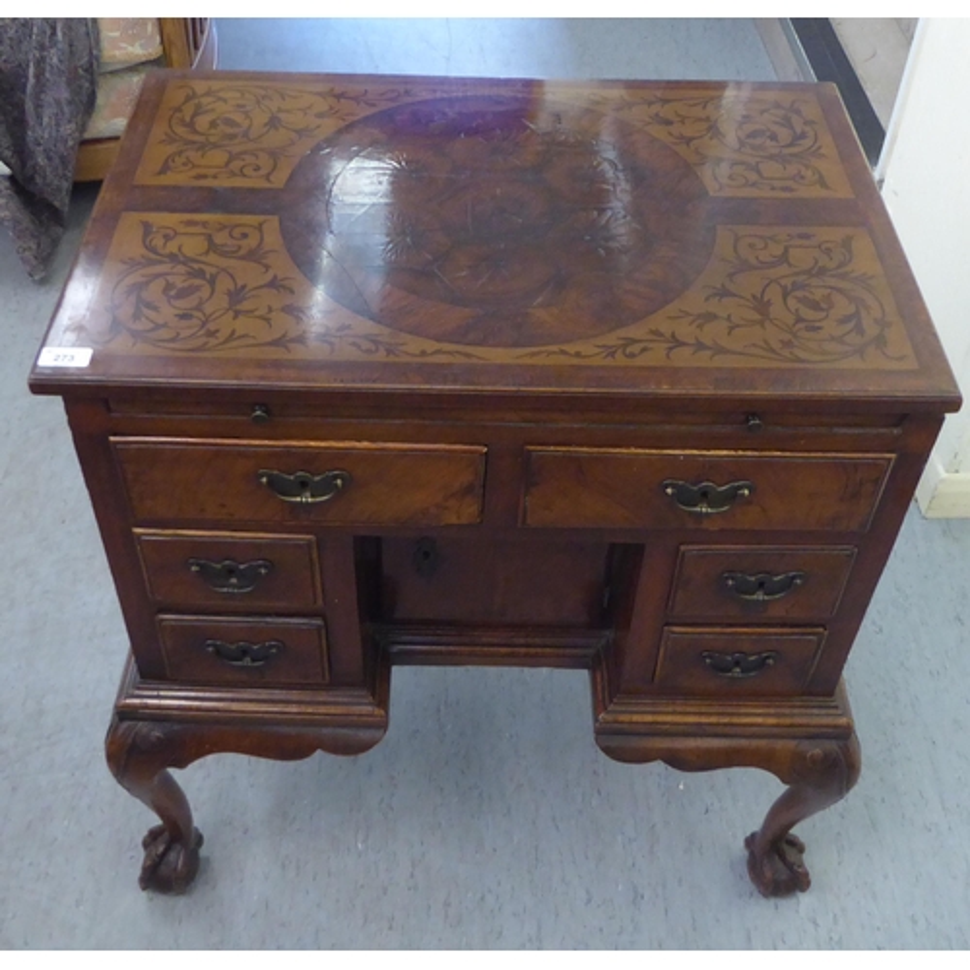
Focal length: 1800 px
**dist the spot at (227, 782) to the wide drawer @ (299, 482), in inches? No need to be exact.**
Around 24 in, point to point.

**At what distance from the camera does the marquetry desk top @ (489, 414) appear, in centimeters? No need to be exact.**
Close to 150 cm.

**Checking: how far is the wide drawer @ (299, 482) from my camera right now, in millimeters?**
The camera is 1536 mm from the wide drawer @ (299, 482).

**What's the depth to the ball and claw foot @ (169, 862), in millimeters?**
Maybe 1909 mm.

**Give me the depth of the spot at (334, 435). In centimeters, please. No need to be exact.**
It's 151 cm away.

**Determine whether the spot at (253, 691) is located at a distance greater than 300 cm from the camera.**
no

